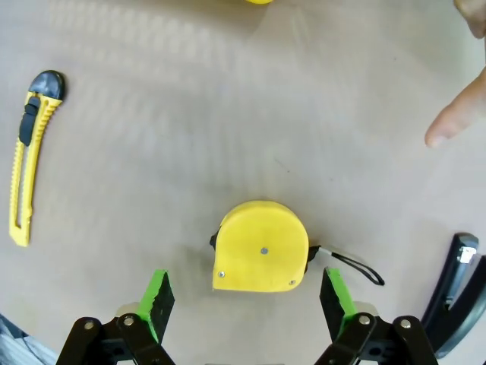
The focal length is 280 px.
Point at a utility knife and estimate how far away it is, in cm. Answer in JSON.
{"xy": [30, 152], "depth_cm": 16.3}
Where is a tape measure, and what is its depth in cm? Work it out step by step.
Location: (260, 246)
Endpoints: (216, 244), (308, 248)
Apparent size = sqrt((308 - 216)^2 + (248 - 244)^2) = 92 px
Actual size: about 5.7 cm
Distance = focal length * actual size / apparent size = 280 * 5.7 / 92 = 17.3 cm
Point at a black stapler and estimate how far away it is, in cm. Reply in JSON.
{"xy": [456, 292], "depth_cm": 18.0}
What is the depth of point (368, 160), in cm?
17.6
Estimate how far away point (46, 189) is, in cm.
17.7
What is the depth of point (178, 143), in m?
0.17
